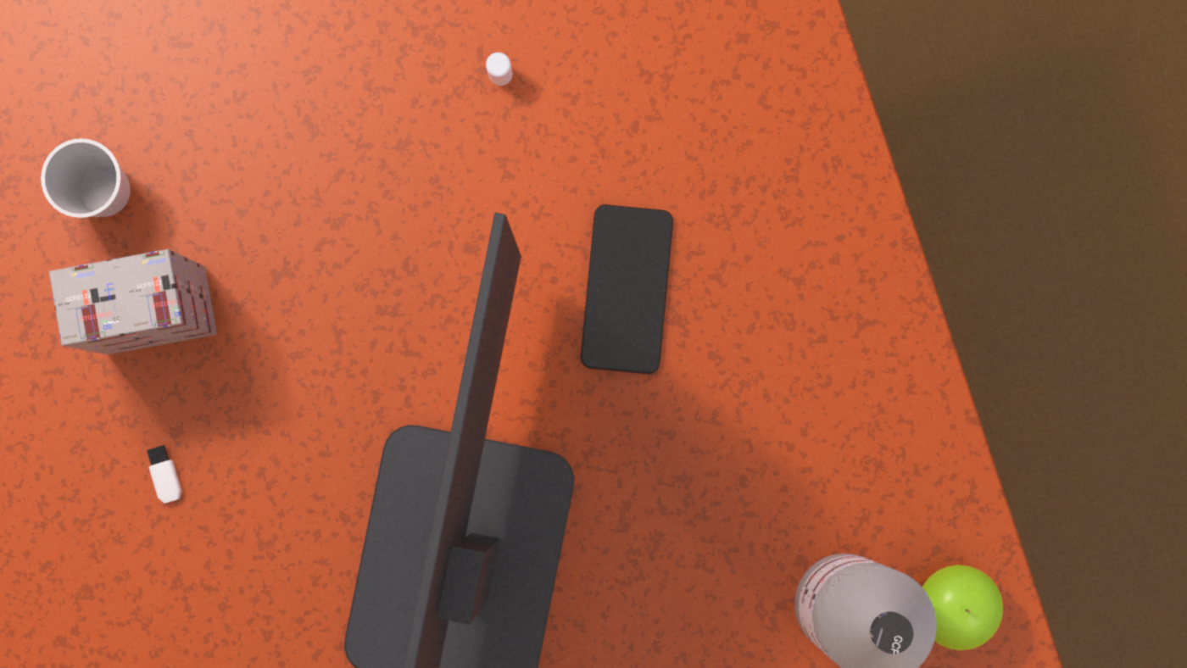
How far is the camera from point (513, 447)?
1.919 metres

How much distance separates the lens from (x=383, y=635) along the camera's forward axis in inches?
75.23

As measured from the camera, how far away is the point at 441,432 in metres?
1.920

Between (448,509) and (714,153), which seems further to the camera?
(714,153)

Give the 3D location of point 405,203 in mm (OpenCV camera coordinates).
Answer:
(-166, -115, 1941)

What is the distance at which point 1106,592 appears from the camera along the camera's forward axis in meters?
2.805

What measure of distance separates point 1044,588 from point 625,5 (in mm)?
1188

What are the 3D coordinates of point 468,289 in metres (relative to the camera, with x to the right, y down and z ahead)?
(-0.110, -0.039, 1.937)

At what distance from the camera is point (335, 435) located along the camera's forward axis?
193.0 cm

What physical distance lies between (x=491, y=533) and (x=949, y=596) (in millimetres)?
397

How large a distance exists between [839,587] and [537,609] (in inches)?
12.99

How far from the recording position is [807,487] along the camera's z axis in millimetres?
1927

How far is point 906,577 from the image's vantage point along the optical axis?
1.688m

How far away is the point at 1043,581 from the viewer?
2.806m

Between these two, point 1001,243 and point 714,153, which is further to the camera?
point 1001,243

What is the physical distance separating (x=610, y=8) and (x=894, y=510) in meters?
0.509

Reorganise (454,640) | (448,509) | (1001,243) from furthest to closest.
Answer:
(1001,243) > (454,640) > (448,509)
